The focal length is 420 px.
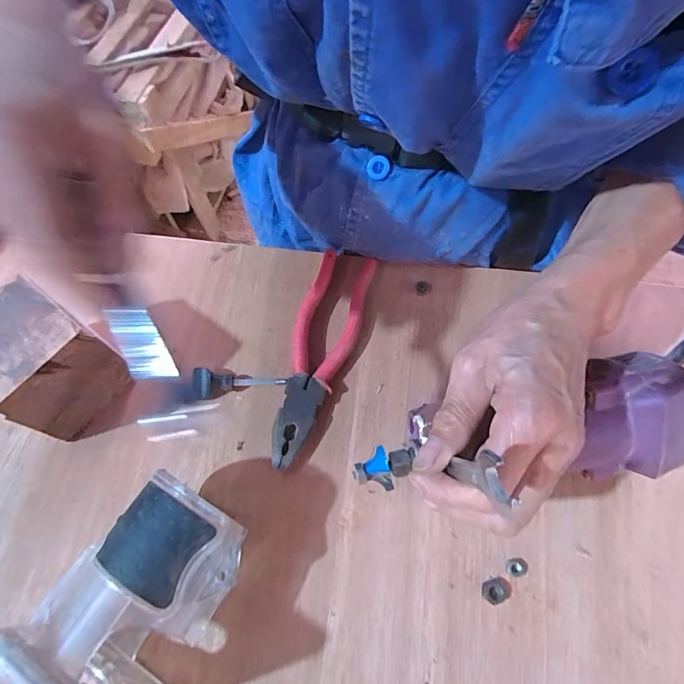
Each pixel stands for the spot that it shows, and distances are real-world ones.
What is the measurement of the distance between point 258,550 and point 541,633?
7.33 inches

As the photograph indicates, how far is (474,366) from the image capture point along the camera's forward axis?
0.23 metres

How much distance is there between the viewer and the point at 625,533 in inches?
11.67

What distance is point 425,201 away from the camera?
314 millimetres

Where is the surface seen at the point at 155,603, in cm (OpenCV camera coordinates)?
(-9.8, 13.6, 21.9)

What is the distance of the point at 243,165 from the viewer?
45.5 cm

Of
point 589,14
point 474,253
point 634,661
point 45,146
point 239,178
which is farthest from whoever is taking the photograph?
point 239,178

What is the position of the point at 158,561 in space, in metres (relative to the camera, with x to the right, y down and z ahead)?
(-0.099, 0.117, 0.224)

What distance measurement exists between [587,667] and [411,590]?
0.358 feet

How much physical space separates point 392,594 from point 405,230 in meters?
0.26

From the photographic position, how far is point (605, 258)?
230mm

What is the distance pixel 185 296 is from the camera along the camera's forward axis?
0.38 m

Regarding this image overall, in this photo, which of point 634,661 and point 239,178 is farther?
point 239,178

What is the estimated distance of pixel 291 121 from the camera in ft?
1.12

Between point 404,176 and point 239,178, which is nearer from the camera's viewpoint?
point 404,176

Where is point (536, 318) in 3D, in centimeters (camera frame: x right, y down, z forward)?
(10.1, -1.3, 22.3)

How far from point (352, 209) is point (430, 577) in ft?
0.89

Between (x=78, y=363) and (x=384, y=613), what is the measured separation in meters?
0.26

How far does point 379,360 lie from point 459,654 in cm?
20.1

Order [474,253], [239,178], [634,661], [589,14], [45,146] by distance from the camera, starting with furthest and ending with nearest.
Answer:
[239,178] > [474,253] > [634,661] > [45,146] > [589,14]

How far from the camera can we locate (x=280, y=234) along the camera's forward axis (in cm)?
43.2

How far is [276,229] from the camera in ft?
1.42
